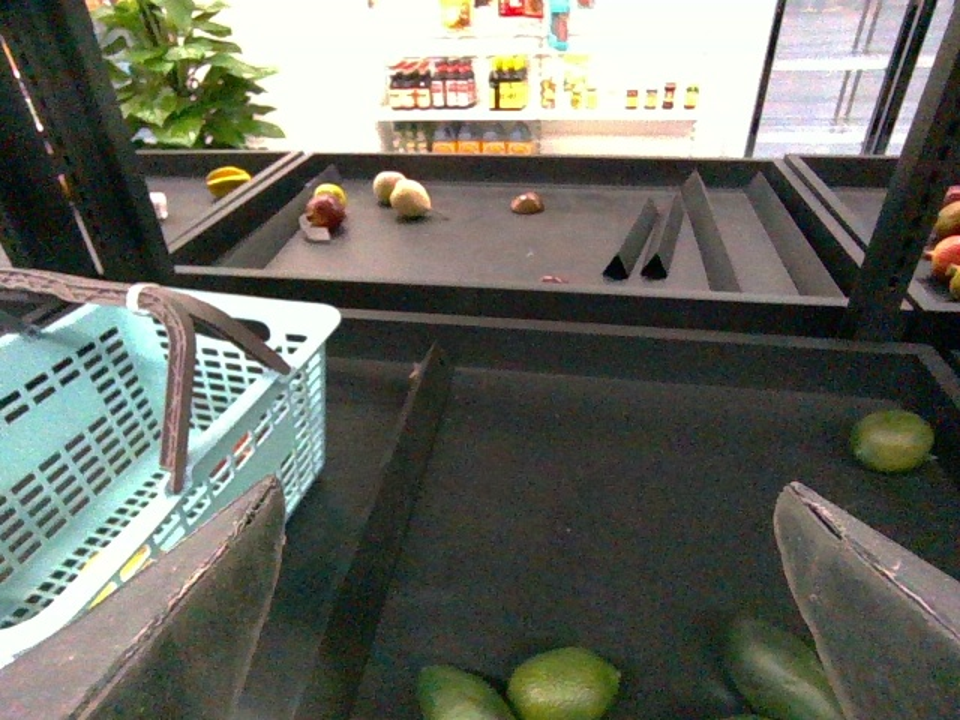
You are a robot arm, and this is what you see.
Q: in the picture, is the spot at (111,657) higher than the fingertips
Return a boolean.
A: False.
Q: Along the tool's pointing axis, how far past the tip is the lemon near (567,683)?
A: Roughly 18.4 cm ahead of the tips.
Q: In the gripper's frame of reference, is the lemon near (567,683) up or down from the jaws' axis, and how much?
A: You'd move 34.7 cm down.
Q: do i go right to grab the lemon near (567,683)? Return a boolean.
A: true
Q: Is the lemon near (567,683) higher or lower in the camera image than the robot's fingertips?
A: The lemon near (567,683) is lower in the camera image.
